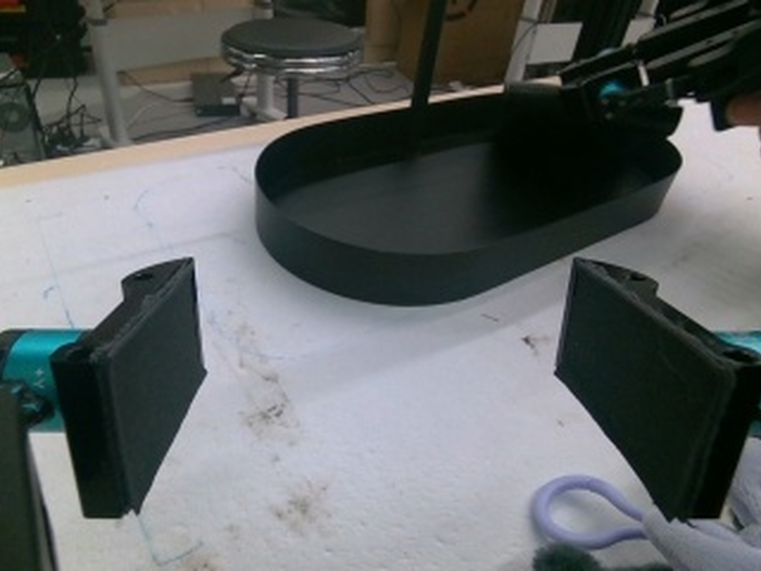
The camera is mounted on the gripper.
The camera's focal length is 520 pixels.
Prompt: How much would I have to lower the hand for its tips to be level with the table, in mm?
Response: Around 82mm

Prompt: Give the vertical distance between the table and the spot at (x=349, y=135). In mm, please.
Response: Around 21mm

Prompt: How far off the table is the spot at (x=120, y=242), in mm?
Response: Around 0mm

